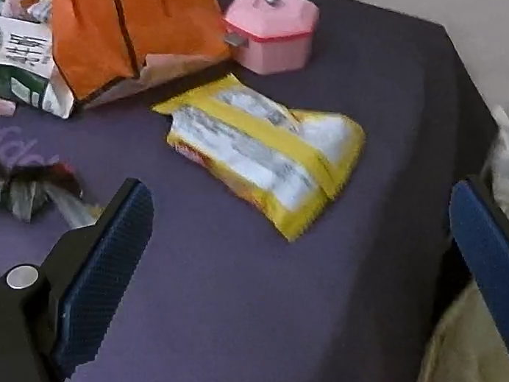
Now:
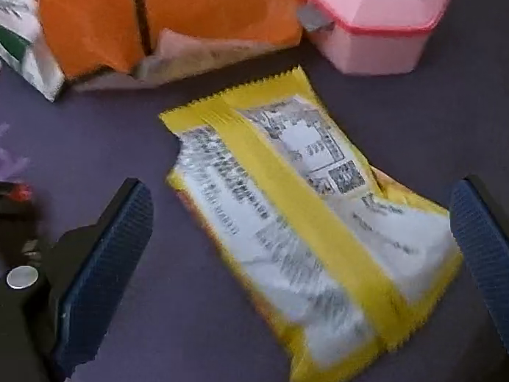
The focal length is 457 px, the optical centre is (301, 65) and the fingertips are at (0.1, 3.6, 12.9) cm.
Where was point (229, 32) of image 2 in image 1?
[186, 52]
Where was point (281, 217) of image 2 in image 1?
[244, 134]
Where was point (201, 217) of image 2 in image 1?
[194, 150]
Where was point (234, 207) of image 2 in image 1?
[214, 138]
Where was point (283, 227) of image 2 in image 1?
[247, 139]
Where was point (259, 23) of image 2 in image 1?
[201, 46]
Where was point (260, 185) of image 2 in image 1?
[227, 123]
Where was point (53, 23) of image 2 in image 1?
[70, 59]
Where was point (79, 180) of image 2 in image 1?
[103, 158]
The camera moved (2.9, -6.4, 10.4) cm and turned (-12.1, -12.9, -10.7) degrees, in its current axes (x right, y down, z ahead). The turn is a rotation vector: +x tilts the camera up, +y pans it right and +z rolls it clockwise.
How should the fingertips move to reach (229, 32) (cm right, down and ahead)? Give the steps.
Match in image 1: (186, 52)
Lens distortion: small
With the camera's turn undone = (186, 52) rotated by (12.1, 12.9, 10.7) degrees = (303, -57)
Shift in y = -57 - 32 = -89 px
Pixels from centre = -57 - 65 = -122 px
Depth = (focal length · move down - pixels from centre · move ahead) / shift = (457 · (-6.4) - (-122) · 10.4) / (-89) = (-2924.8 - (-1268.8)) / (-89) = -1656 / (-89) = 18.6 cm
Right of the camera = (x - centre x) · depth / focal length = (229 - 301) · 18.6 / 457 = -2.9 cm
Down from the camera = (y - centre y) · depth / focal length = (32 - 65) · 18.6 / 457 = -1.3 cm
Offset = (right, down, depth) - fingertips = (-2.9, -1.3, 18.6) - (0.1, 3.6, 12.9) = (-3.0, -4.9, 5.7) cm
Between the fingers? no
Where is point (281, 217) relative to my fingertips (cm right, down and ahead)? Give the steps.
Match in image 1: (244, 134)
Lens distortion: small
With the camera's turn undone = (244, 134) rotated by (12.1, 12.9, 10.7) degrees = (344, 35)
Shift in y = 35 - 217 = -182 px
Pixels from centre = 35 - 65 = -30 px
Depth = (focal length · move down - pixels from centre · move ahead) / shift = (457 · (-6.4) - (-30) · 10.4) / (-182) = (-2924.8 - (-312)) / (-182) = -2612.8 / (-182) = 14.4 cm
Right of the camera ≈ -0.7 cm
Down from the camera ≈ 4.9 cm
Offset = (right, down, depth) - fingertips = (-0.7, 4.9, 14.4) - (0.1, 3.6, 12.9) = (-0.8, 1.3, 1.5) cm
Between the fingers? maybe
